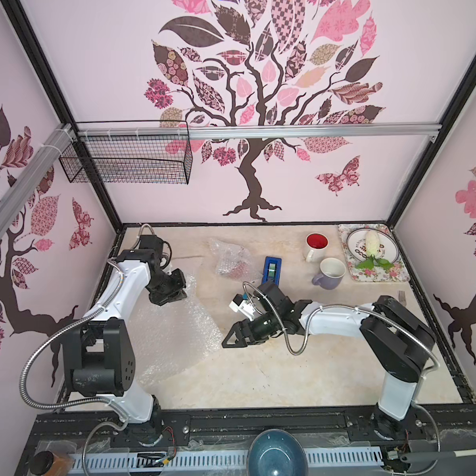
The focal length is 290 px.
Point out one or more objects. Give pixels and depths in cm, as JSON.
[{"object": "lavender mug", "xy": [332, 270], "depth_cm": 102.4}, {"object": "white slotted cable duct", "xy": [86, 464], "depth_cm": 70.3}, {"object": "white mug red interior", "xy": [316, 244], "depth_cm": 108.3}, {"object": "white decorated plate", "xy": [389, 249], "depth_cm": 112.9}, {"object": "floral placemat", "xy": [357, 274], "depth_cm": 106.3}, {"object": "white green toy vegetable", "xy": [372, 239], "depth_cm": 112.7}]
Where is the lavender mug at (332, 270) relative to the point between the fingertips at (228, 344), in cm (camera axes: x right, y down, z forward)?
36.0, -19.9, 20.0
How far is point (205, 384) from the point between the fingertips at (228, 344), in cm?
13.3
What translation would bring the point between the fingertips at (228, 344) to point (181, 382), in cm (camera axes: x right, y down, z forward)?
-13.7, 11.1, 0.8
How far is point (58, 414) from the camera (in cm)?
80.9
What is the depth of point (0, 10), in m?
0.672
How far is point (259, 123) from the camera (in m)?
0.948
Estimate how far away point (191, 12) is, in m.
0.717
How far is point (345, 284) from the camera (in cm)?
104.0
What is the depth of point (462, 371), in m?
0.897
